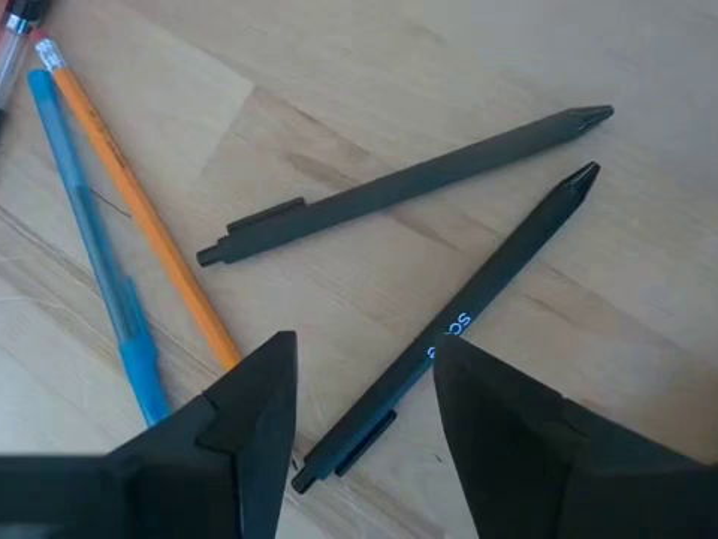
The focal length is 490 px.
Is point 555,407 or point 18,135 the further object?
point 18,135

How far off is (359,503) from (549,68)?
0.163m

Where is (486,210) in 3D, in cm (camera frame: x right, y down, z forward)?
(4.3, -2.0, 16.7)

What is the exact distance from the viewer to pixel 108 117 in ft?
0.594

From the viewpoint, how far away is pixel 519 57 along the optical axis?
16.5cm

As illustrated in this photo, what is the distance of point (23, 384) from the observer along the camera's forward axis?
0.611 ft

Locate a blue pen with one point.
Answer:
[94,238]

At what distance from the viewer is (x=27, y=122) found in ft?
0.606

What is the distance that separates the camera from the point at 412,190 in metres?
0.167

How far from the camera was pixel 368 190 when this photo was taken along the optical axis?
16.8 centimetres

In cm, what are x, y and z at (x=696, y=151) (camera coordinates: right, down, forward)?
(10.7, -3.7, 16.0)

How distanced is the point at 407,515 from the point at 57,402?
14.2cm

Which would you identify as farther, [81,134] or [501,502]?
[81,134]

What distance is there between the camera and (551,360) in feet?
0.541

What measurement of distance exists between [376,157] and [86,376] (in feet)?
0.458

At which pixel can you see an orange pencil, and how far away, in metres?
[141, 225], 0.176 metres

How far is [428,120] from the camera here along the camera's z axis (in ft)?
0.553

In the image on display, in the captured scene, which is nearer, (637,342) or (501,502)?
(501,502)
